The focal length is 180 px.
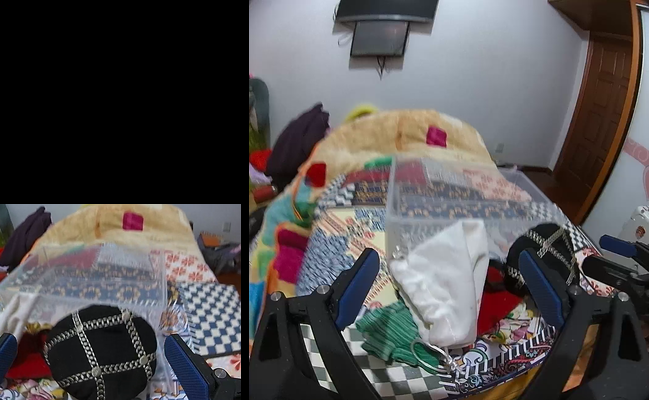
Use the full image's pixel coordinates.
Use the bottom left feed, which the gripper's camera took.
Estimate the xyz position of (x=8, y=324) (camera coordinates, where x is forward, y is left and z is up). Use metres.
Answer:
(0.183, 0.135, -0.030)

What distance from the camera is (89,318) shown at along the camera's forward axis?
177 millimetres

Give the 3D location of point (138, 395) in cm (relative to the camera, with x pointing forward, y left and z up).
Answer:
(18.4, -2.4, -10.8)

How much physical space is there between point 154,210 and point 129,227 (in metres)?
0.152

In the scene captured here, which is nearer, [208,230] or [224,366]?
[224,366]

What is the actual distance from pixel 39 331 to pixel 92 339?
0.096 meters

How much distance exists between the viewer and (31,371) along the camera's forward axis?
183 millimetres

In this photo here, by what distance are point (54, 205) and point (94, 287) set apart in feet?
4.758

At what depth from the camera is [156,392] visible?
18.6 cm

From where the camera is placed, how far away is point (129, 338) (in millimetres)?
166

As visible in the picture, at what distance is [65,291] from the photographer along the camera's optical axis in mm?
340

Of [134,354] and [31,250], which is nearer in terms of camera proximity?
[134,354]

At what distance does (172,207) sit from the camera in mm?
721

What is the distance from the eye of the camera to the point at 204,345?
23.1 centimetres

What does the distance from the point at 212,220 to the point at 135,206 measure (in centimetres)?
111.9

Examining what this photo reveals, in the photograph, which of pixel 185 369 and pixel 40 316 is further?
pixel 40 316

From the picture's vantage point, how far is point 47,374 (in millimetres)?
181
